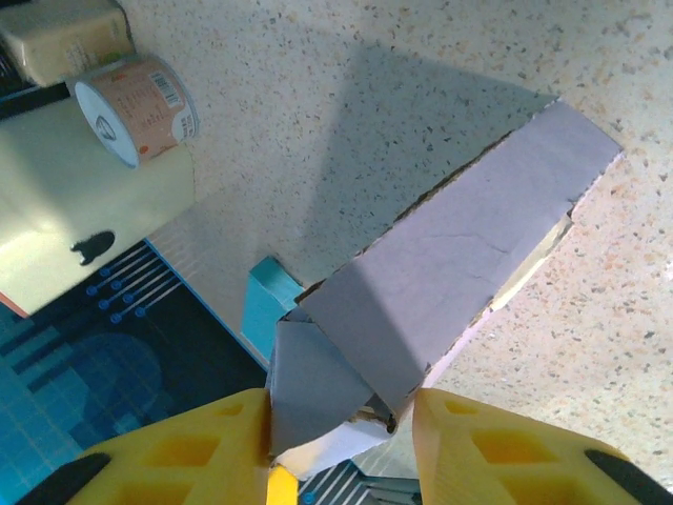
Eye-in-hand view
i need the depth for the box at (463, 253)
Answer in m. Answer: around 0.105 metres
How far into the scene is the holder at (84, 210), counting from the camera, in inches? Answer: around 13.8 inches
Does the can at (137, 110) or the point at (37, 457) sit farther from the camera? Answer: the point at (37, 457)
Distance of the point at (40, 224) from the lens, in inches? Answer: around 12.8 inches
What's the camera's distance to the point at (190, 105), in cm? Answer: around 34.2 centimetres
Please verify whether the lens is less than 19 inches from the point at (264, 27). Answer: yes
